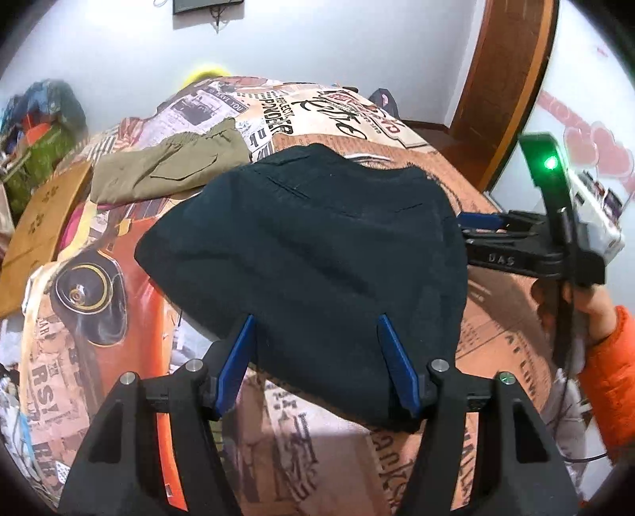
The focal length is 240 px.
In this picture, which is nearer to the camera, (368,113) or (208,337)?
(208,337)

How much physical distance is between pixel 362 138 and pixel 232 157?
0.796 feet

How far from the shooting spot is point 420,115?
1.830 m

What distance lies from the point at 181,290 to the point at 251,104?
58.5 cm

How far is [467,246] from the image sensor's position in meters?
0.161

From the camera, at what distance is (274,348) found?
0.395 ft

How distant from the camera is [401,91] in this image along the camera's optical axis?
5.176 feet

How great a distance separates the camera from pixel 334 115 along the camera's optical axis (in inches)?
17.70

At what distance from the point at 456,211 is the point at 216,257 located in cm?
36.6

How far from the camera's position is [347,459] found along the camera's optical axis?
3.75 inches

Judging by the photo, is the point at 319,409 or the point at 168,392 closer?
the point at 168,392

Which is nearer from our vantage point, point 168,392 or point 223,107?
point 168,392

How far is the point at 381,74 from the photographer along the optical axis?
1.409 metres

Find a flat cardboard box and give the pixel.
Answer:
(44, 222)

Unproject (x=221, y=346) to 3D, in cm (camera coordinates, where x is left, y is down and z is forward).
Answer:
(3.8, 3.6, 8.6)

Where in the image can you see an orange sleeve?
(611, 377)

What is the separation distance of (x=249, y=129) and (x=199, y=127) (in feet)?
0.461

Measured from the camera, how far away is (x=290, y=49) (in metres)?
1.101

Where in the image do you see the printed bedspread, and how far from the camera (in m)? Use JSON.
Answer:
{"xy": [496, 330], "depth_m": 0.154}

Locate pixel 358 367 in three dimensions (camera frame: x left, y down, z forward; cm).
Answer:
(-1.9, 5.4, 11.0)
